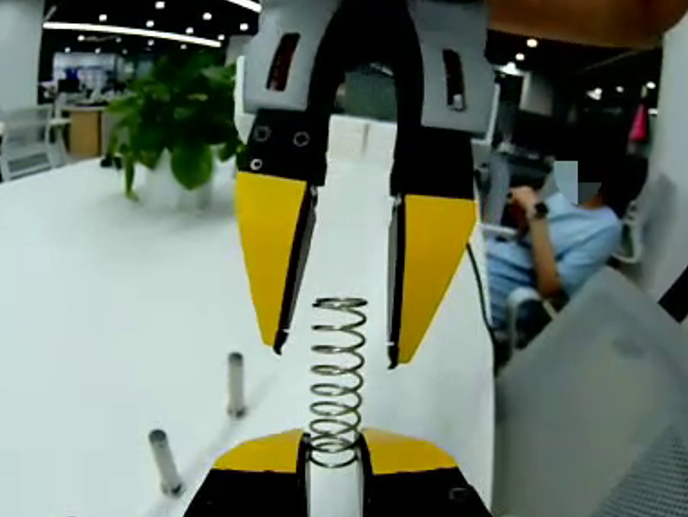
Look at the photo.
Work out how far the spot at (112,371) is from the camera's viewpoint. Use centimetres.
Answer:
roughly 28.6 centimeters
What distance separates the spot at (575,479) from the spot at (652,199) (centimetres)?
Answer:
roughly 266.4 centimeters
Roughly how far is the spot at (549,89) from the spot at (112,371) in the actual scene (centimetres)?
Answer:
roughly 609.5 centimeters
Checking: how far is the spot at (575,479) from my camera right now (centimetres)?
Answer:
roughly 20.4 centimeters
